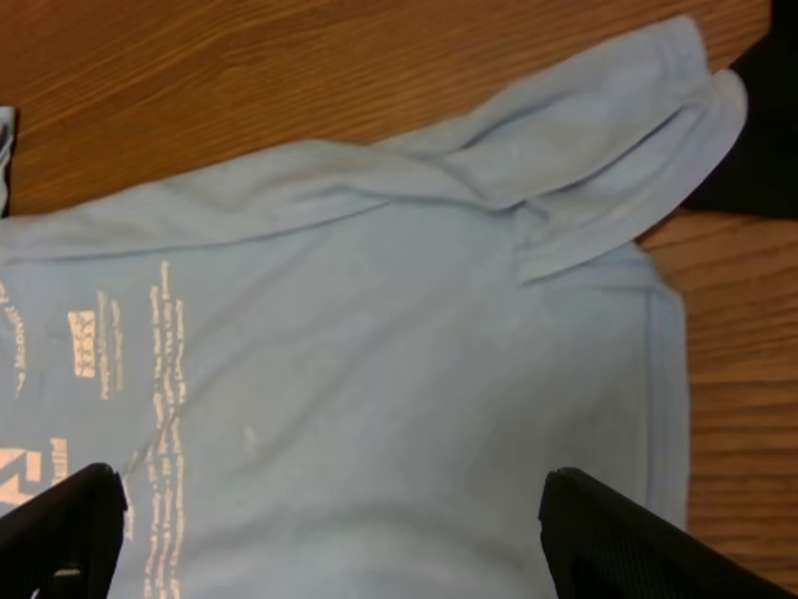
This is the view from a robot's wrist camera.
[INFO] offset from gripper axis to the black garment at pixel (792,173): 6.8 inches right / 1.2 inches up
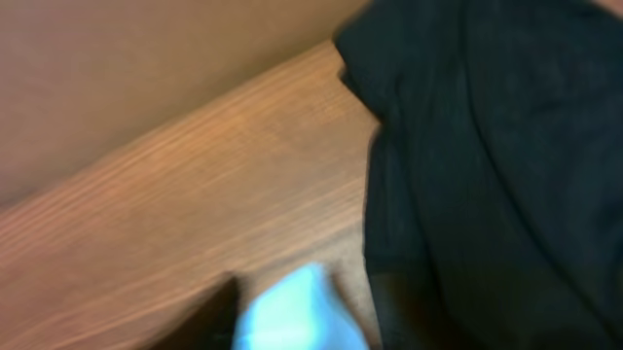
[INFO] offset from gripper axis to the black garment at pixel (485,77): 5.1 inches right / 1.6 inches up
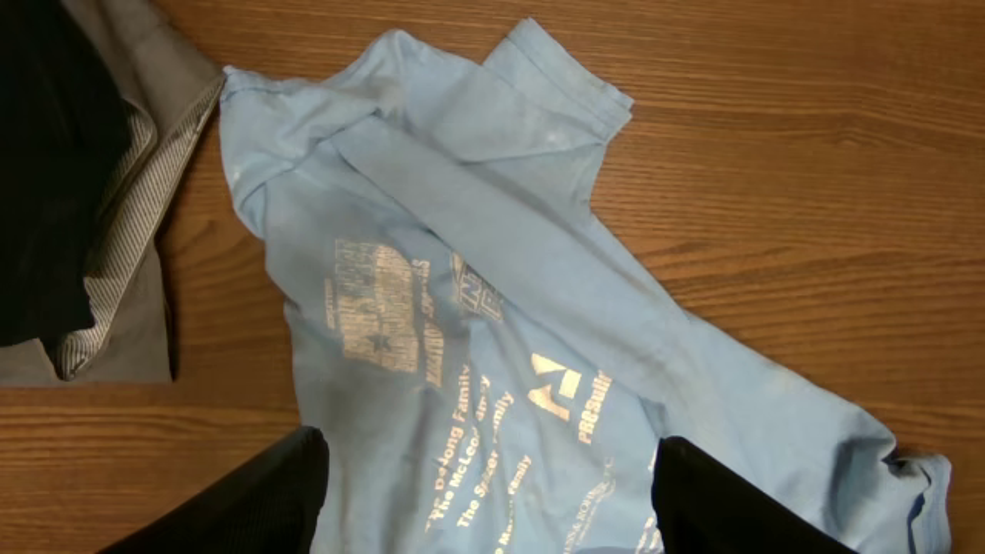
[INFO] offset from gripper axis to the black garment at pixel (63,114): 6.9 inches left / 1.7 inches up
